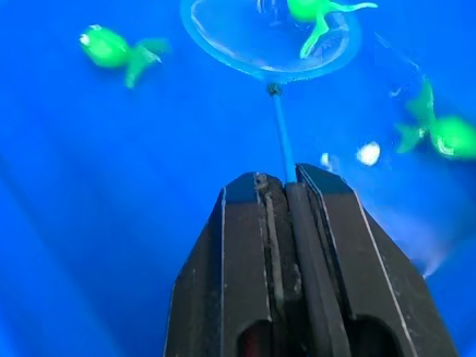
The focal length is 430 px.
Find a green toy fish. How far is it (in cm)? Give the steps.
Position in the image: (110, 51)
Endpoints: (93, 25), (150, 66)
Apparent size = sqrt((150 - 93)^2 + (66 - 25)^2) = 70 px
Actual size: about 3.1 cm
Depth = focal length * actual size / apparent size = 430 * 3.1 / 70 = 19.0 cm
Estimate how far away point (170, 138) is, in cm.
19.2
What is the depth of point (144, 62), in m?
0.201
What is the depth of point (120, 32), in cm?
21.1
